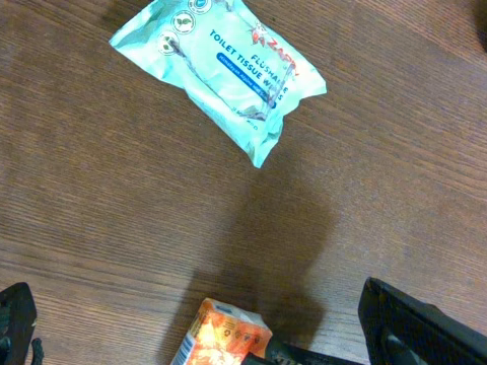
Measured along the approach axis, the fingertips are short of the orange packet by 9.3cm.
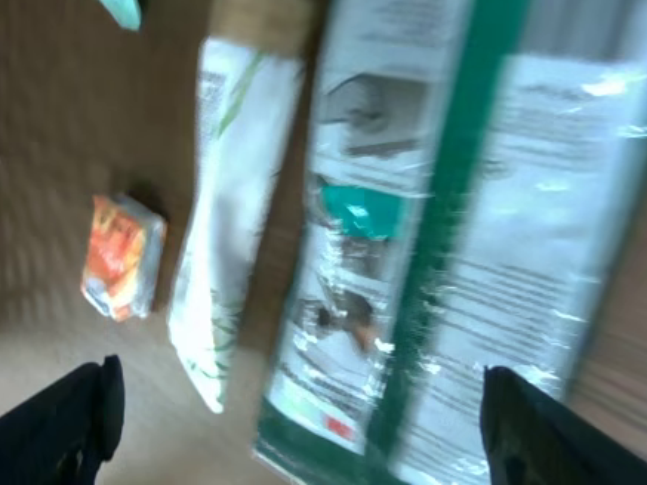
Measured along the approach axis, the fingertips are short of the small orange packet by 19.1cm.
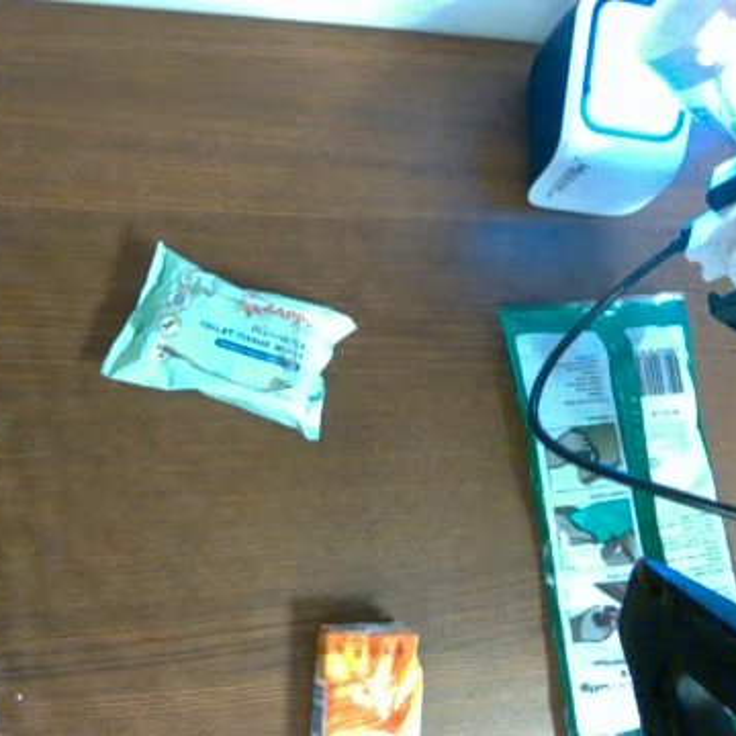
Measured along the approach axis, the fingertips are short of the small orange packet by 18.0cm.
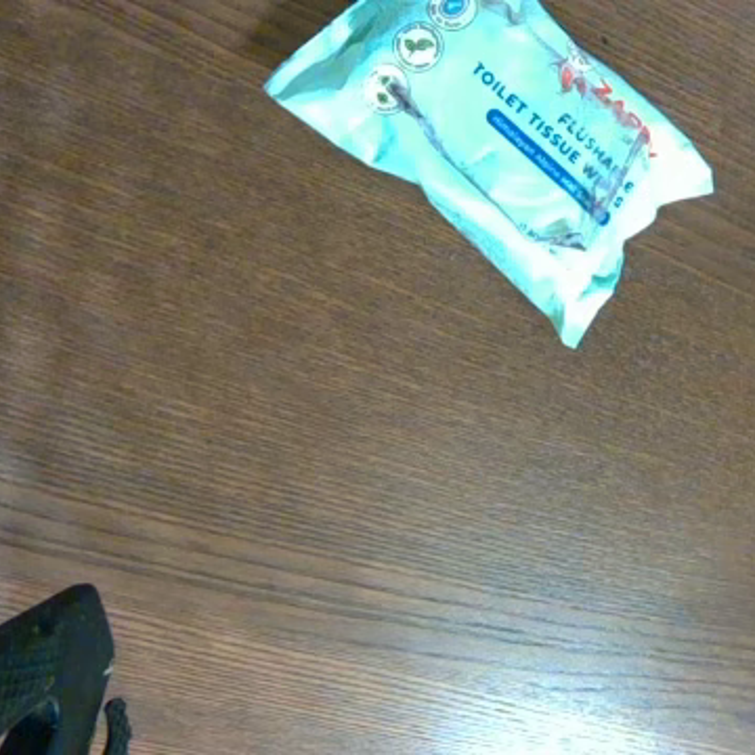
Measured along the approach axis, the fingertips are short of the pale green tissue pack by 14.2cm.
